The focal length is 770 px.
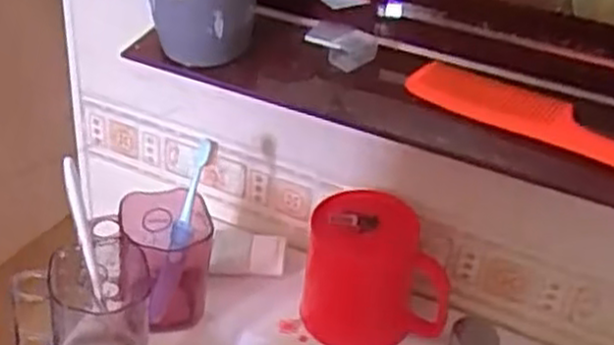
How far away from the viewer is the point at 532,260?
0.648m

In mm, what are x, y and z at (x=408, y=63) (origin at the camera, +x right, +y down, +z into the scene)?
(76, -84, 614)

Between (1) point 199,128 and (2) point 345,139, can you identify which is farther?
(1) point 199,128

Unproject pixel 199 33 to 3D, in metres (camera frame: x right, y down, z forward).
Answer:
(-0.078, -0.100, 0.559)

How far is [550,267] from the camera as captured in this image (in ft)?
2.110

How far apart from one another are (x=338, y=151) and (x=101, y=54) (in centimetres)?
26.2

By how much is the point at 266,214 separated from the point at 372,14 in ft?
0.763

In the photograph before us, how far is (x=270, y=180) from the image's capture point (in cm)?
72.8

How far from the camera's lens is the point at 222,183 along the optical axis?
75.8cm

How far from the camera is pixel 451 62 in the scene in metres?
0.594

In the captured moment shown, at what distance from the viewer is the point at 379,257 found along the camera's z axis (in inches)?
23.51

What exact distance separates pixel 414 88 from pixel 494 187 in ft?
0.350

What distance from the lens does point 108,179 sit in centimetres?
83.8

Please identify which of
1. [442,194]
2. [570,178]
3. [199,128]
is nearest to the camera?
[570,178]

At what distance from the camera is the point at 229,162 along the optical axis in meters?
0.741

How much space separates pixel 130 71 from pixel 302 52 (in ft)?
0.656

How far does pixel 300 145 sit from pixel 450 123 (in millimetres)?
171

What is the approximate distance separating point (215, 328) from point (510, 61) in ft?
1.063

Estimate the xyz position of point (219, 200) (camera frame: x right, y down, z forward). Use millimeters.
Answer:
(-88, 28, 770)

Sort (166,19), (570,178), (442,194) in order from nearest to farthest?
(570,178) < (166,19) < (442,194)

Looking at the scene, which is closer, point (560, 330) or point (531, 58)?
point (531, 58)

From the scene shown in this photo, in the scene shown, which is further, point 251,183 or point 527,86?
point 251,183

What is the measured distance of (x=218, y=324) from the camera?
669mm
